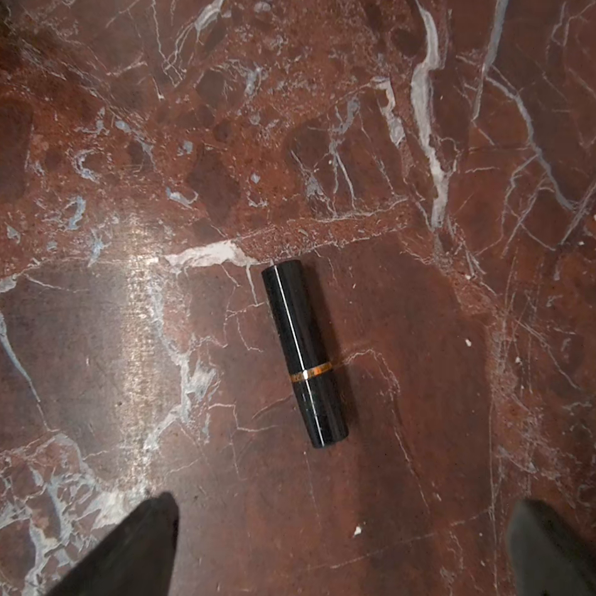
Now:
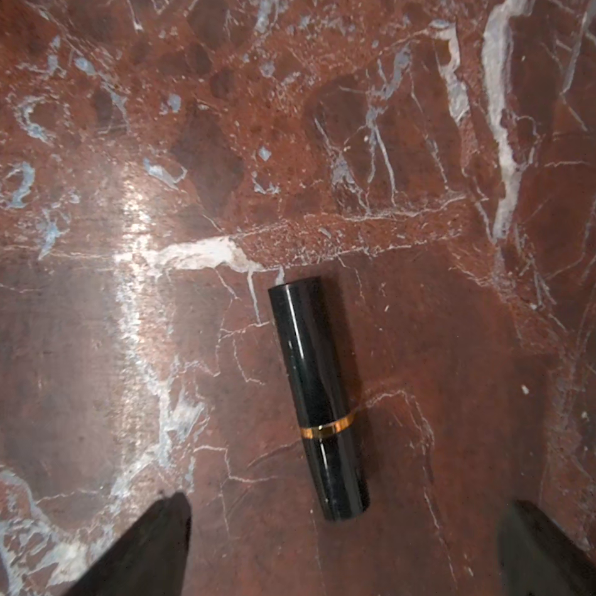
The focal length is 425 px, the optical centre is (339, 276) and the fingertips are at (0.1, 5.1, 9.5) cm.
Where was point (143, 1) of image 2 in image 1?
[164, 79]
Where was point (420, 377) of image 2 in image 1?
[384, 338]
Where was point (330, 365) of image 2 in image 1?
[311, 325]
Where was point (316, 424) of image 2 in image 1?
[302, 371]
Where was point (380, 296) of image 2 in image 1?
[349, 277]
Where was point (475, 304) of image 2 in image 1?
[422, 279]
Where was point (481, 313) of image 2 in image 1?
[427, 285]
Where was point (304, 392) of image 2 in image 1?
[292, 346]
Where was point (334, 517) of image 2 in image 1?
[321, 448]
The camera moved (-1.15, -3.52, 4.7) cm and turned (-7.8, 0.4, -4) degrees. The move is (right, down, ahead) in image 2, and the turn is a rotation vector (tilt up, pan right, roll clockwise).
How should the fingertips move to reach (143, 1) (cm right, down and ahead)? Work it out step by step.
Same point in image 1: (164, 79)
Lens distortion: small
Without the rotation = (164, 79) rotated by (7.8, -0.4, 4) degrees = (164, -11)
Shift in x = 164 − 143 = 21 px
Pixels from centre = 164 − 339 = -175 px
Depth = (focal length × move right − pixels from centre × move ahead) ÷ shift = (425 × (-1.15) − (-175) × 4.7) ÷ 21 = (-488.75 − (-822.5)) ÷ 21 = 333.75 ÷ 21 = 15.9 cm
Right of the camera ≈ -7.3 cm
Down from the camera ≈ -9.6 cm
From the fingertips = (right, down, depth) − fingertips = (-7.3, -9.6, 15.9) − (0.1, 5.1, 9.5) = (-7.4, -14.7, 6.4) cm
Between the fingers? no
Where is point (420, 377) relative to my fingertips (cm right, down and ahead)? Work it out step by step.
Same point in image 1: (384, 338)
Lens distortion: small
Without the rotation = (384, 338) rotated by (7.8, -0.4, 4) degrees = (378, 283)
Shift in y = 283 − 377 = -94 px
Pixels from centre = 283 − 276 = 7 px
Depth = (focal length × move down − pixels from centre × move ahead) ÷ shift = (425 × (-3.52) − 7 × 4.7) ÷ (-94) = (-1496 − 32.9) ÷ (-94) = -1528.9 ÷ (-94) = 16.3 cm
Right of the camera ≈ 3.1 cm
Down from the camera ≈ 3.6 cm
From the fingertips = (right, down, depth) − fingertips = (3.1, 3.6, 16.3) − (0.1, 5.1, 9.5) = (3.0, -1.5, 6.8) cm
Between the fingers? no
